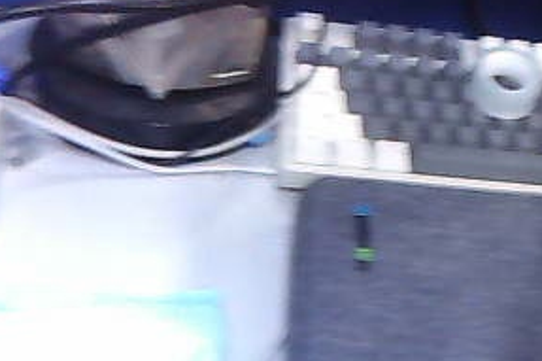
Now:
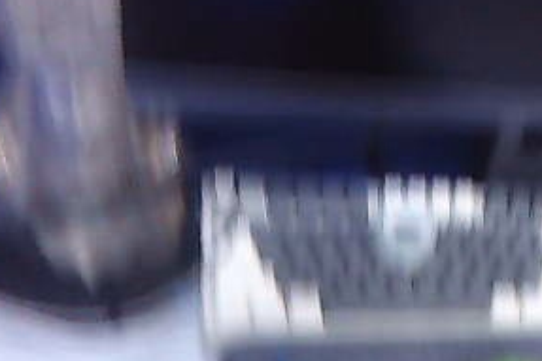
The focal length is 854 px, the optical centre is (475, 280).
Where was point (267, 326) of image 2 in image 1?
[349, 169]
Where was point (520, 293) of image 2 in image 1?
out of view
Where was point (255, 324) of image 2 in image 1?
[337, 165]
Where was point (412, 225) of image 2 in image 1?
[514, 69]
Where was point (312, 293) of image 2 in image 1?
[400, 142]
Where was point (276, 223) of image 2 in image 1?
[364, 59]
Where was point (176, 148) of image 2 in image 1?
out of view
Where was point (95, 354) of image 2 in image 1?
[161, 179]
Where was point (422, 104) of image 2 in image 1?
out of view
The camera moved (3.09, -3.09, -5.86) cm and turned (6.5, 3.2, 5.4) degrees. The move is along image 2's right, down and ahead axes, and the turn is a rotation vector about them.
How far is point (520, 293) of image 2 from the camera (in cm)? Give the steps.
Match in image 1: out of view, so can't triangulate
Depth ≈ 62.4 cm
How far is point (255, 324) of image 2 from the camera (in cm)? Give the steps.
Match in image 1: (337, 165)
Lens distortion: small
Without the rotation = (337, 165) rotated by (-6.5, -3.2, -5.4) degrees = (283, 277)
Parallax in y = 277 - 324 = -47 px
Pixels from centre = 277 - 280 = -3 px
Depth = (focal length × move down - pixels from centre × move ahead) / parallax = (854 × (-3.09) - (-3) × (-5.86)) / (-47) = (-2638.86 - 17.58) / (-47) = -2656.44 / (-47) = 56.5 cm
